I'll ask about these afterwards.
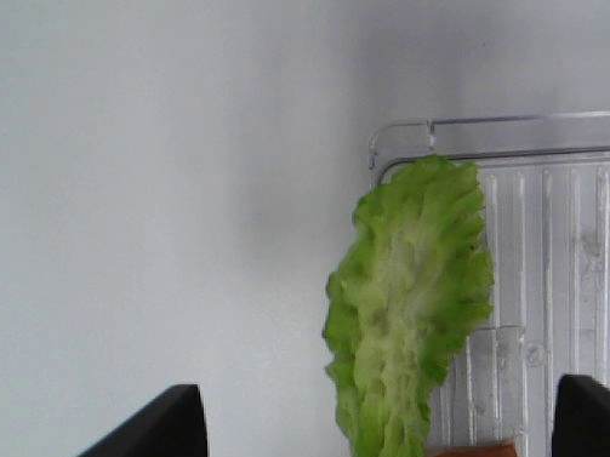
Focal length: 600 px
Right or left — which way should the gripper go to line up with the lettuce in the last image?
Right
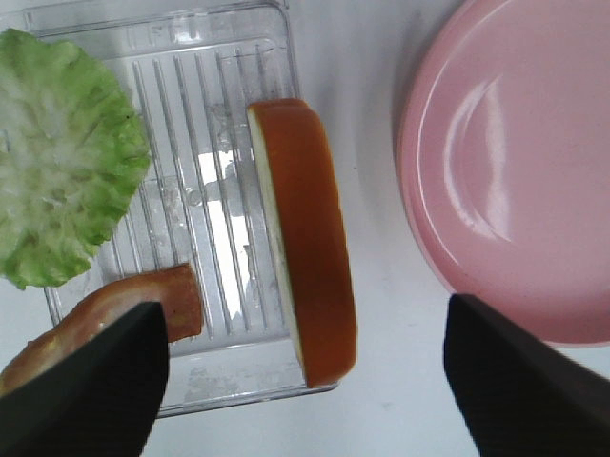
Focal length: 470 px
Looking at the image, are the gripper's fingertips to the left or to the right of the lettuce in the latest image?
Right
